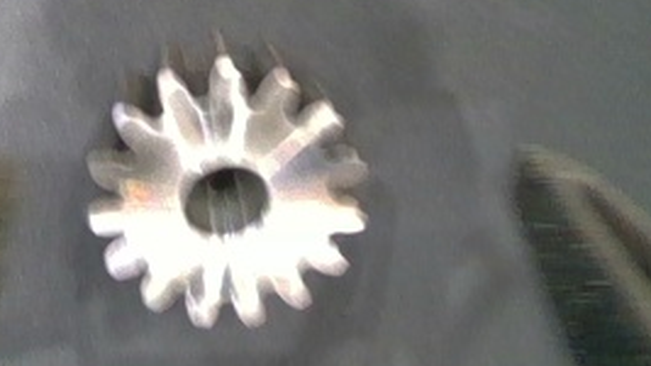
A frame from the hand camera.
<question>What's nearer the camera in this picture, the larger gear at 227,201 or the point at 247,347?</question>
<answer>the larger gear at 227,201</answer>
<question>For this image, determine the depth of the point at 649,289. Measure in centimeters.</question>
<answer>10.0 cm</answer>
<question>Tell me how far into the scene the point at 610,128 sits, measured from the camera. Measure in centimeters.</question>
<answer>18.1 cm</answer>
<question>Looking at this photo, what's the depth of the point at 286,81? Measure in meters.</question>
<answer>0.133 m</answer>
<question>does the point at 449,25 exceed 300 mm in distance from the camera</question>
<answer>no</answer>
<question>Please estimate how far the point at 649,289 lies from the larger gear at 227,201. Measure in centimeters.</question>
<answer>7.3 cm</answer>
